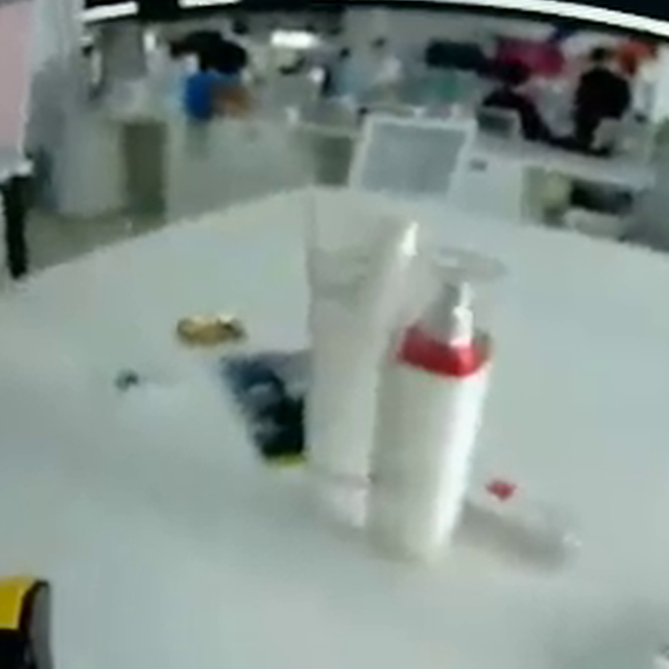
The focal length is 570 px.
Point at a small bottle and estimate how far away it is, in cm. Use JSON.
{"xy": [436, 374], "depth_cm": 25.3}
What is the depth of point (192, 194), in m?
3.016
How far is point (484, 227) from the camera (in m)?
1.043
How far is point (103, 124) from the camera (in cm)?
322.2
